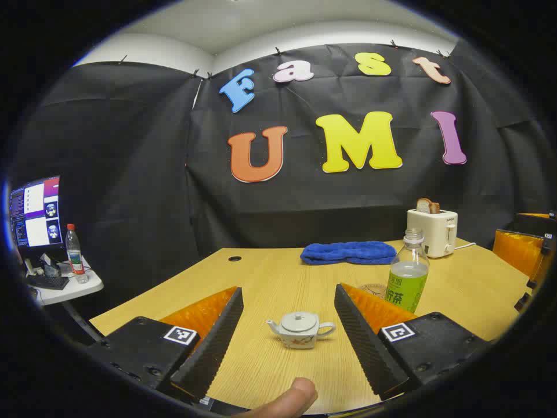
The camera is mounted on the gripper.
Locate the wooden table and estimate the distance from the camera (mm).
x=275, y=273, 531 mm

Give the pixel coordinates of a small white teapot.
x=299, y=330

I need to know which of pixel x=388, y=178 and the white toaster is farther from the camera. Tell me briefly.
Pixel x=388, y=178, I'd say.

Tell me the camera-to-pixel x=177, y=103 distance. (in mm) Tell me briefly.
Its depth is about 835 mm.

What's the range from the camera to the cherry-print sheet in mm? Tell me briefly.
I can't see the cherry-print sheet here.

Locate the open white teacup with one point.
I can't spot any open white teacup.

